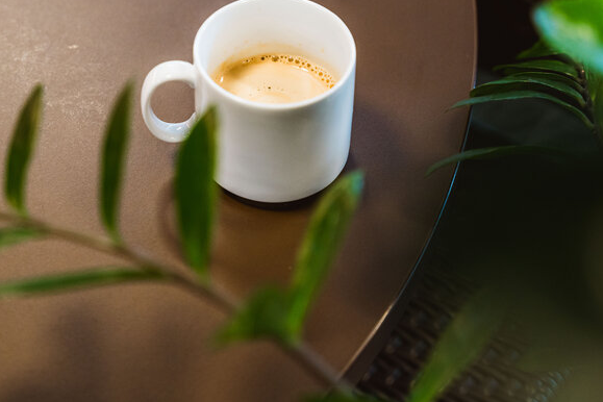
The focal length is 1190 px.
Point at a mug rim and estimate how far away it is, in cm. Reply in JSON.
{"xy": [280, 104], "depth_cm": 61.6}
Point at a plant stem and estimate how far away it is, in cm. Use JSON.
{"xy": [183, 282], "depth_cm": 43.5}
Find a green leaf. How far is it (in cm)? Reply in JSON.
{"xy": [61, 283], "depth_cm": 42.1}
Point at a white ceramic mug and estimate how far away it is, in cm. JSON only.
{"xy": [260, 126], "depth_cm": 61.6}
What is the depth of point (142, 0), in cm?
80.6
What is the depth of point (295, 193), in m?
0.662
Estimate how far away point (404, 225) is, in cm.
66.9
